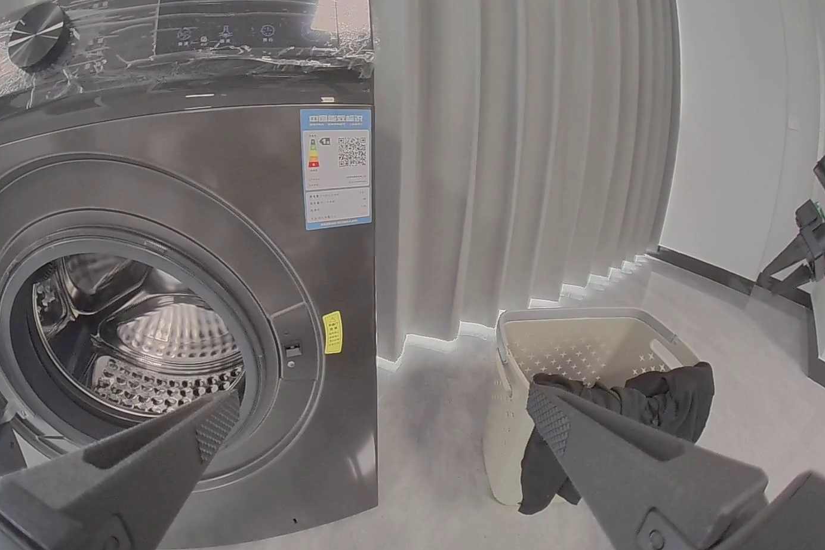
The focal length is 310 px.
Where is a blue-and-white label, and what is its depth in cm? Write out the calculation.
Position in the image: (335, 137)
Opposite edges: (336, 108), (336, 226)
Span in the image = 226 - 108 = 118 px
True span ≈ 10.9 cm
Depth = focal length × true span / span in the image = 310 × 10.9 / 118 = 28.6 cm
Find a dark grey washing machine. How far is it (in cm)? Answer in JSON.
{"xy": [132, 175], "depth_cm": 21.6}
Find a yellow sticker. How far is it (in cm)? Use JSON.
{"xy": [335, 334], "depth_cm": 33.2}
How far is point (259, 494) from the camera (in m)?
0.371
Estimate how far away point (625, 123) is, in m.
1.113
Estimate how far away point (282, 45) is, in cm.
22.0
